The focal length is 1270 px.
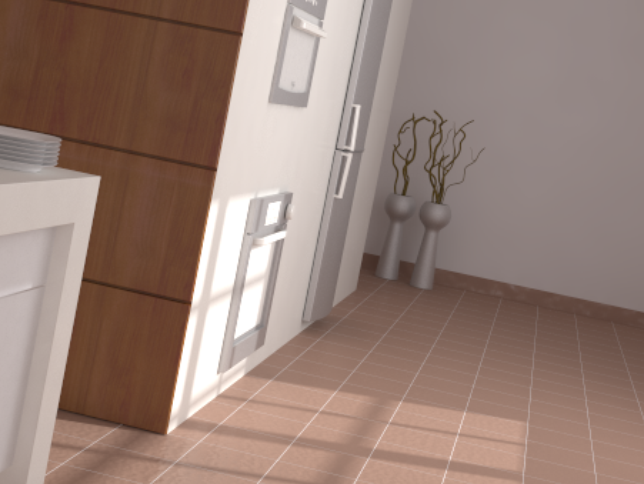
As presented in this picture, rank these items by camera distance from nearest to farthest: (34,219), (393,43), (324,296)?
1. (34,219)
2. (324,296)
3. (393,43)

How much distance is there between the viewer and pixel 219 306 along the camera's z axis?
411 centimetres

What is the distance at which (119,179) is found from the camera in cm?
375

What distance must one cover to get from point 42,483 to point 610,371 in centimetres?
396

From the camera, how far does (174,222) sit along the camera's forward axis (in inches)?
147

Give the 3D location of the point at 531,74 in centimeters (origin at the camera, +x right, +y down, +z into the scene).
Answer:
(136, -108, 813)

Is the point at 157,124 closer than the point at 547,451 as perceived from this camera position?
Yes

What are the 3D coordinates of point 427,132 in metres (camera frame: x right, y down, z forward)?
(0.69, -0.72, 8.28)

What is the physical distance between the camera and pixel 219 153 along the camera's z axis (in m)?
3.69

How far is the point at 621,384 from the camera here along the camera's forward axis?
19.7 ft

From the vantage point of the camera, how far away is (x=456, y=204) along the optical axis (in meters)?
8.29

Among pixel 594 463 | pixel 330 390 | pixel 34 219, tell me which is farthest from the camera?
pixel 330 390

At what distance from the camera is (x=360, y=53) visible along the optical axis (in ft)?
18.4

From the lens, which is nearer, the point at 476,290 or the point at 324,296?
the point at 324,296

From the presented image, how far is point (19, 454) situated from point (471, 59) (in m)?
5.85

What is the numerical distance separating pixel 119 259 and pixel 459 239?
477 centimetres

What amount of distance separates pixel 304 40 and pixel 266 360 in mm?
1323

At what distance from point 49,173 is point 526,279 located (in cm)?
588

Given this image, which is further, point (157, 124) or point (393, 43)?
point (393, 43)

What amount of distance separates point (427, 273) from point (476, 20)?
66.4 inches

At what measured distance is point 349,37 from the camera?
5.41 m

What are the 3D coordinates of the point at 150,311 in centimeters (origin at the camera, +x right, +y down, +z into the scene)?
(-50, 20, 376)

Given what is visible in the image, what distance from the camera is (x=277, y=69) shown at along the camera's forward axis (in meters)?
4.15
